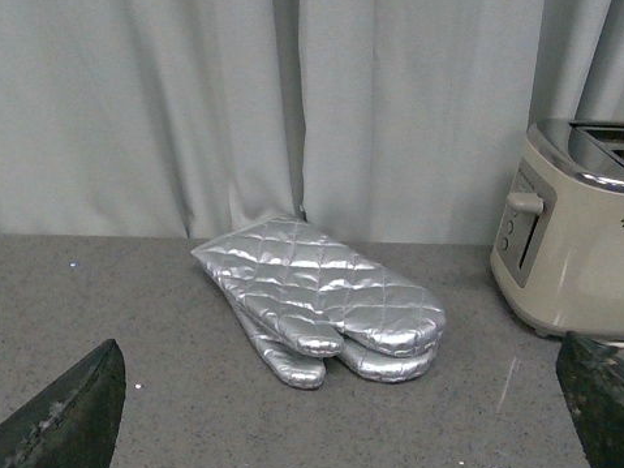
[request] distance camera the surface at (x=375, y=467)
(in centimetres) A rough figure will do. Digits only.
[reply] 40
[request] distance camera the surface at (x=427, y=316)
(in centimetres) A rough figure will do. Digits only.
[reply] 49
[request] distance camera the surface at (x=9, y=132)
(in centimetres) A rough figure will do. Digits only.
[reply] 61
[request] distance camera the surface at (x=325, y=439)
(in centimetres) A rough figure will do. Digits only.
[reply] 42
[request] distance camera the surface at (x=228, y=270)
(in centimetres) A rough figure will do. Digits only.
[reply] 57
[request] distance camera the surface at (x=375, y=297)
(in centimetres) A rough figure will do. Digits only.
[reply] 53
